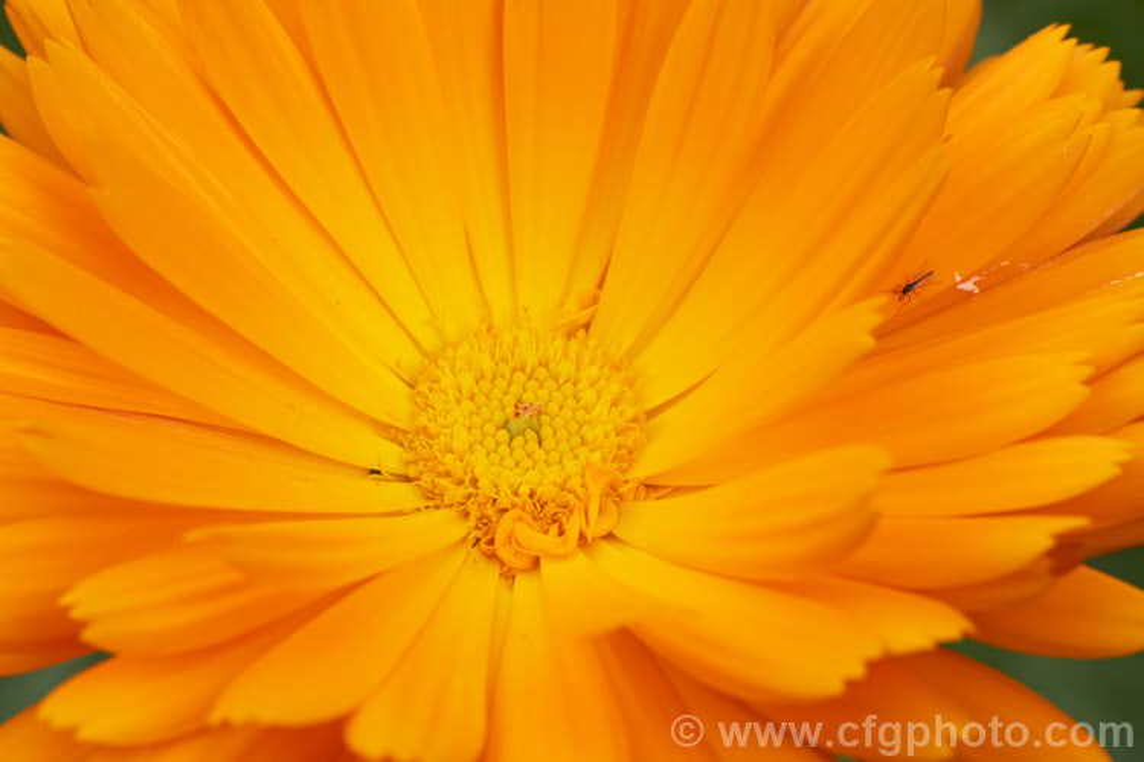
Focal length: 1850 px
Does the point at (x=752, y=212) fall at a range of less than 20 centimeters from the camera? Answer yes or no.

Yes

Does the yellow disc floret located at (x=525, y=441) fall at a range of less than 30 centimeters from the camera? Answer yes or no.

Yes

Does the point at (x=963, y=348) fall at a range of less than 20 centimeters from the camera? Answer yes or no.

Yes

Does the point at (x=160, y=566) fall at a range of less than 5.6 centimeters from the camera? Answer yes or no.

No

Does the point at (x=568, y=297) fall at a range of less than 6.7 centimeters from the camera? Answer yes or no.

No

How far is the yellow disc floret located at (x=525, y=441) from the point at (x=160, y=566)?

3.3 centimeters

